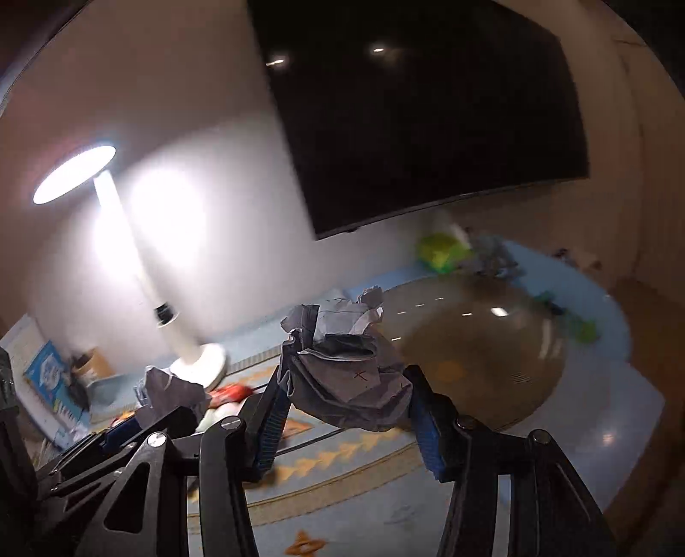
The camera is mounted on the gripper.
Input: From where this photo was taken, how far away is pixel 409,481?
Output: approximately 21.6 cm
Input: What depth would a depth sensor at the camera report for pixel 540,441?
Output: approximately 6.0 cm
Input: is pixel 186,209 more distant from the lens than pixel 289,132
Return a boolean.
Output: true
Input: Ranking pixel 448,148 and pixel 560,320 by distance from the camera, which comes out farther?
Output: pixel 448,148
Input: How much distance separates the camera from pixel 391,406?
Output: approximately 10.1 cm
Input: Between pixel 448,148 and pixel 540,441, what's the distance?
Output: approximately 46.6 cm
